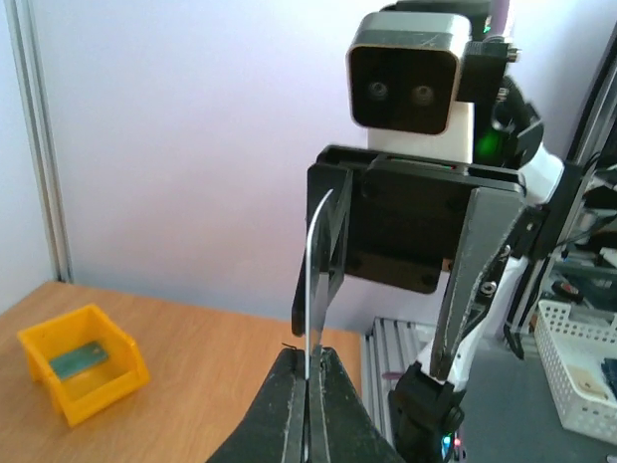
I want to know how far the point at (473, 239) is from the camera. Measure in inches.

5.9 inches.

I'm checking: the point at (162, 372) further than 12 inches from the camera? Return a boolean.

True

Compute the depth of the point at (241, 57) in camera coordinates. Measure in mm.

677 millimetres.

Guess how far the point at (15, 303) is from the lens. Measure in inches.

30.5 inches.

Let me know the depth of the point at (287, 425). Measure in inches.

2.5 inches.

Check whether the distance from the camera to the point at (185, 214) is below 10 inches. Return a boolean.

False

